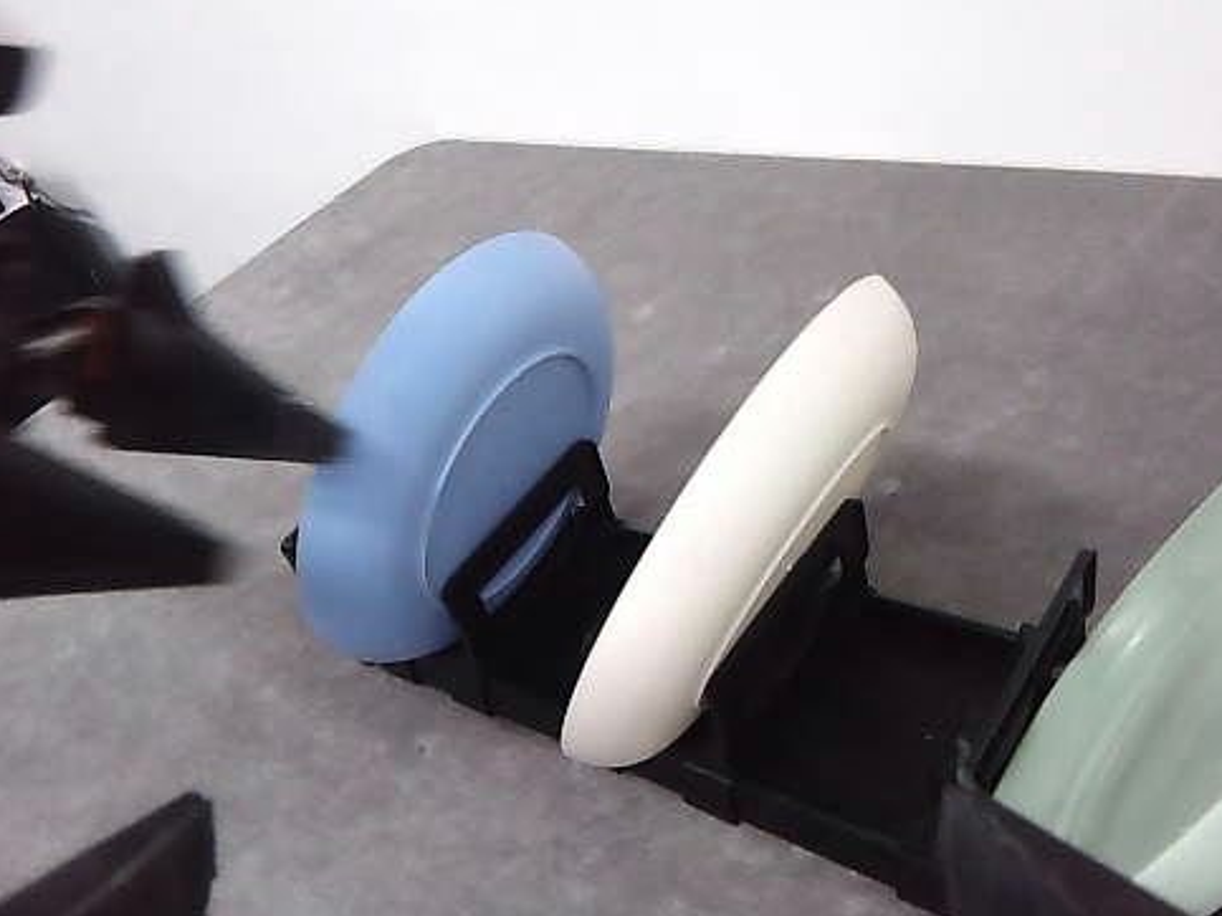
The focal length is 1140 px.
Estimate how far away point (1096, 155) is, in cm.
69.9
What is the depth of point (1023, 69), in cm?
69.4
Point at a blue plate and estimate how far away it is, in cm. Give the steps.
Pixel: (487, 378)
Opposite edges: (313, 631), (581, 260)
Span in the image = √((581 - 313)² + (631 - 260)²) = 458 px
Actual span ≈ 18.6 cm
Distance = focal length × actual span / span in the image = 1140 × 18.6 / 458 = 46.3 cm
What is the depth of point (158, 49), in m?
1.300
